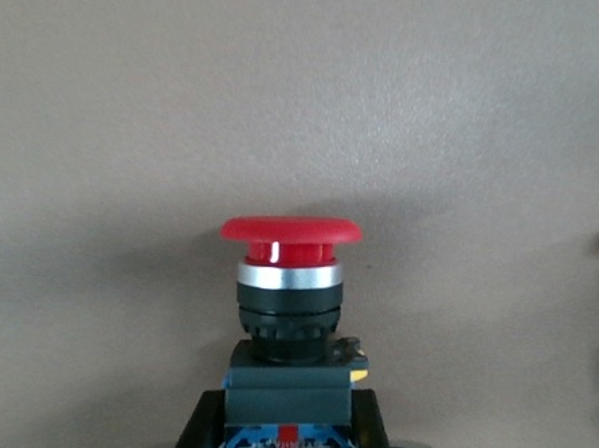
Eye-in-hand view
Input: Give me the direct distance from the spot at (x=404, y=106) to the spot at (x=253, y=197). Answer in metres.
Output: 0.057 metres
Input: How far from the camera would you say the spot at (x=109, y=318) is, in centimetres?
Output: 17.1 centimetres
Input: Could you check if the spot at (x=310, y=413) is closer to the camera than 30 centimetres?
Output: yes
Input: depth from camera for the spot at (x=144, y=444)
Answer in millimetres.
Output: 174 millimetres
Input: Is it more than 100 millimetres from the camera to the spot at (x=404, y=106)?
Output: yes
